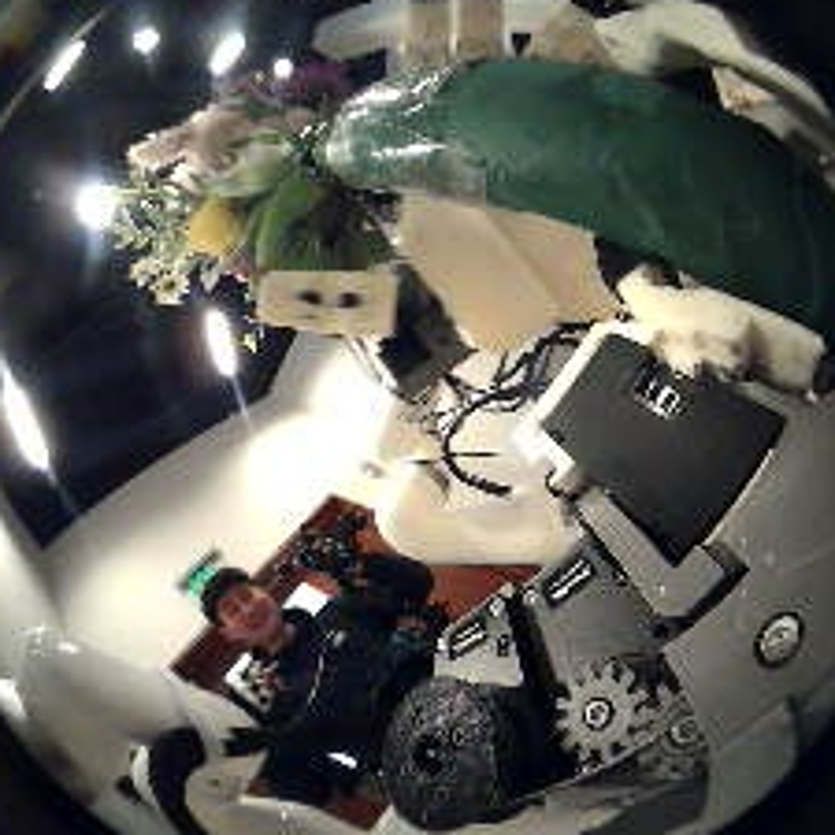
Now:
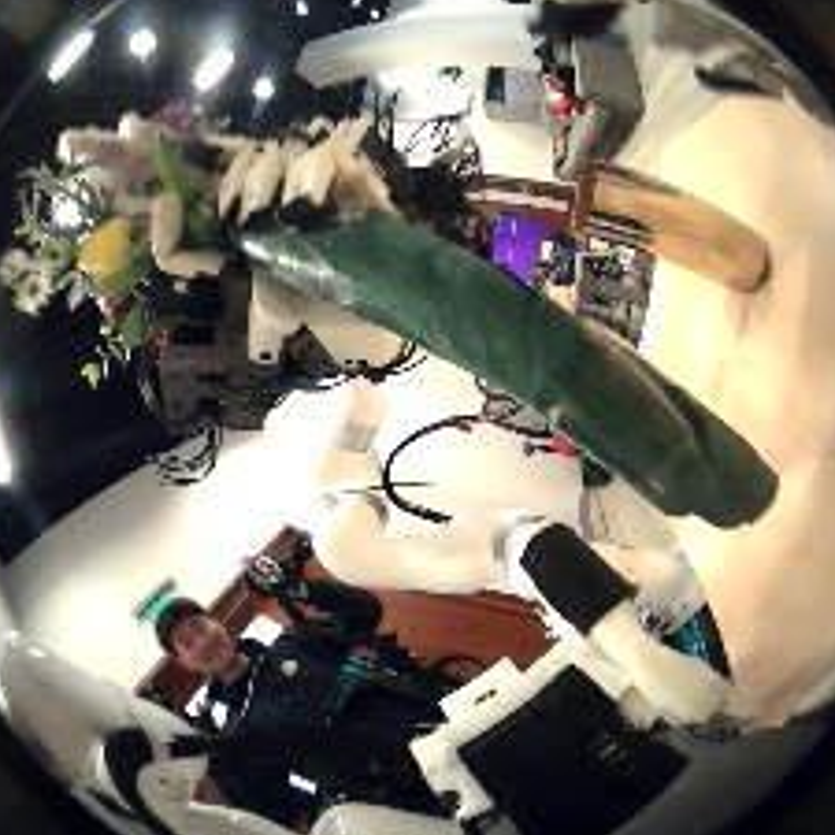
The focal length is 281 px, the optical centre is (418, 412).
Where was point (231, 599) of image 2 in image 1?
[277, 566]
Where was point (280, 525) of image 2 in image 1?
[324, 494]
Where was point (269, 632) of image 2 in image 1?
[314, 601]
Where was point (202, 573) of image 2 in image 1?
[248, 541]
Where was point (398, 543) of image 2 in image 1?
[459, 515]
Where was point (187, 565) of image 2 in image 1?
[233, 534]
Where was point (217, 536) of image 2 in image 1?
[261, 505]
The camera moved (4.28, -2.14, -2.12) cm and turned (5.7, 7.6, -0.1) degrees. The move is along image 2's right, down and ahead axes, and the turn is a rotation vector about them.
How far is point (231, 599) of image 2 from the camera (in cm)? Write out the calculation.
In image 1: (277, 566)
Lens distortion: too large to triangulate
Estimated depth ≈ 107.8 cm
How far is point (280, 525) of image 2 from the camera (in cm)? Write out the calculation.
In image 1: (324, 494)
Lens distortion: too large to triangulate
Estimated depth ≈ 171.0 cm
